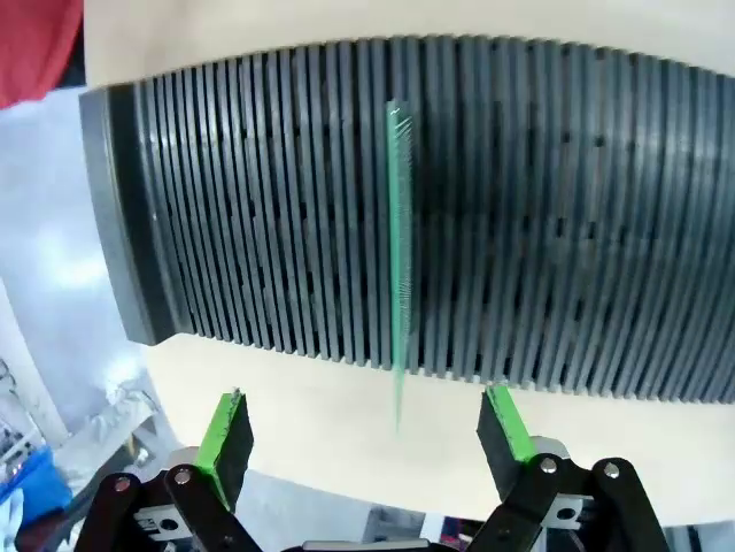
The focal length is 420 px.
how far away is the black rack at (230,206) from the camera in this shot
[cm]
Estimated at 22.1cm.

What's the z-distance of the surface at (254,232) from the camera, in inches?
The depth is 8.7in.

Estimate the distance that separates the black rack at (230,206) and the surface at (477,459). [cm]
About 22.5cm apart.

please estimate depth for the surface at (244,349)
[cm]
The surface at (244,349) sits about 28.3cm away.

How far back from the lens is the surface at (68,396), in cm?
About 211.6cm from the camera.

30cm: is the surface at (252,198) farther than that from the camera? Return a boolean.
False

